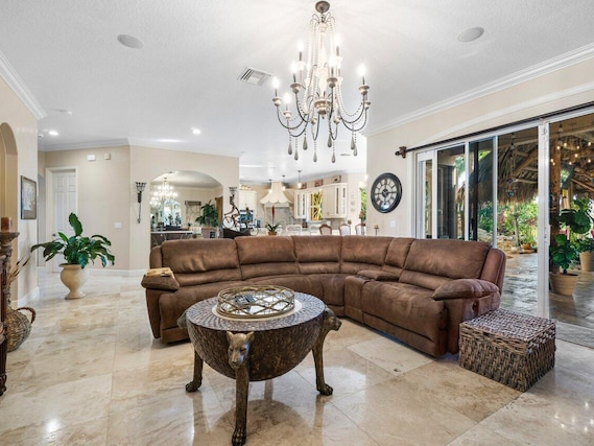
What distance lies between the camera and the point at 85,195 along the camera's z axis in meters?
6.84

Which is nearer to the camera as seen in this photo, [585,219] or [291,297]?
[291,297]

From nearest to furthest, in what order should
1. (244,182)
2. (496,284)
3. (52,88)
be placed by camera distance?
(496,284) < (52,88) < (244,182)

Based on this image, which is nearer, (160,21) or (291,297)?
(291,297)

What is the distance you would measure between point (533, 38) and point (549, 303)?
8.88ft

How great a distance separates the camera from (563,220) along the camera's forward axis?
3.30 m

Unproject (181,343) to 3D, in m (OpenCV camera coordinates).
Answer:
(-1.10, 1.15, 3.04)

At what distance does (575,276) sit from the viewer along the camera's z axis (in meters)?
3.41

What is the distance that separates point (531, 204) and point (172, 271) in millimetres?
4157

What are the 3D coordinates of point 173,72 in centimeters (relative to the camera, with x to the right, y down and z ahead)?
(-138, -169, 358)

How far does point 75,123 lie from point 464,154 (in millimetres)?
6284

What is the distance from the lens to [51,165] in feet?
23.3

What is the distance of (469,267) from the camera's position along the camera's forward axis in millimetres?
2995

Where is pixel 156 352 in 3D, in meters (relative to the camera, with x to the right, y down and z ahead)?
(-1.25, 1.15, 2.84)

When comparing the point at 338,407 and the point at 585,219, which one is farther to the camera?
the point at 585,219

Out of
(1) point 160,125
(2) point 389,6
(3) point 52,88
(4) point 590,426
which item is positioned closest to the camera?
(4) point 590,426

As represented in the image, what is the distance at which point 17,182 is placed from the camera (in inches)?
163

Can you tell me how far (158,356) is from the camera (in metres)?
2.76

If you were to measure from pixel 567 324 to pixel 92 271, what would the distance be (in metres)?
7.96

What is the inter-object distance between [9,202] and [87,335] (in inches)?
87.8

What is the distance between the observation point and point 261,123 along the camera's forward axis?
5394 mm

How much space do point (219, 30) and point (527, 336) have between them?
11.3 ft

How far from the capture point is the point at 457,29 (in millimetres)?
2645
